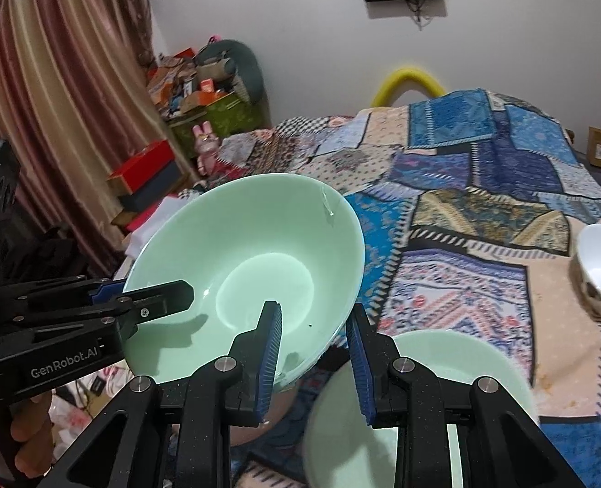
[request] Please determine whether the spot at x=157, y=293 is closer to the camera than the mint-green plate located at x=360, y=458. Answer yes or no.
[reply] yes
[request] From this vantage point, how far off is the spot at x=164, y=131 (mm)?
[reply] Maybe 1515 millimeters.
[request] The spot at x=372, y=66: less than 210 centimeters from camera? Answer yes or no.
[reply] yes
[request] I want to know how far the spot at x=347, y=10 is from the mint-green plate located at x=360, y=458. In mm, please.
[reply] My estimate is 1679 millimeters.
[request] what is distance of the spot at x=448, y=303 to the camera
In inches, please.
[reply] 10.0 inches, roughly.
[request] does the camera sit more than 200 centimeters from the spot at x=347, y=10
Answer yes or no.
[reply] no
